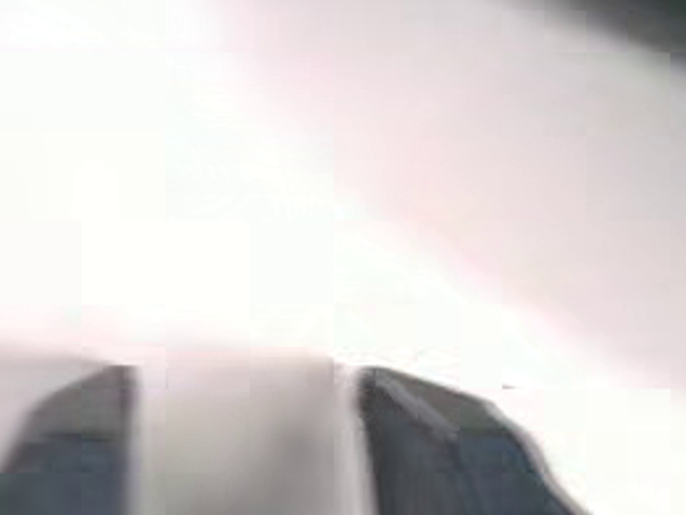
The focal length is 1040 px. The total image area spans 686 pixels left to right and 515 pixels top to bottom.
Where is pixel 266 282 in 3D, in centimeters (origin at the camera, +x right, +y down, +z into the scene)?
(-0.8, 0.3, 11.2)

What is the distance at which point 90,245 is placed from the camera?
0.108m

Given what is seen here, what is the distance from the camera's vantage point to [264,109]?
4.62 inches

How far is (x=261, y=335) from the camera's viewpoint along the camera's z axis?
0.110 metres

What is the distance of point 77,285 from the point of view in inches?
4.20

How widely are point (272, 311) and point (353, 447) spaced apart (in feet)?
0.055

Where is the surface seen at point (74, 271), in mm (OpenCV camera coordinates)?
(-28, 1, 107)

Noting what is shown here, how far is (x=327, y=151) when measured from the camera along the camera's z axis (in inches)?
4.63

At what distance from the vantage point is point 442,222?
0.118m

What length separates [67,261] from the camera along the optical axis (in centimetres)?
10.7

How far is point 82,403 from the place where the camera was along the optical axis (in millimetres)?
82

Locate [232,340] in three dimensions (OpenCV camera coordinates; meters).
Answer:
(-0.012, 0.009, 0.109)

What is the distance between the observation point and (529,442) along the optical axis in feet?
0.266
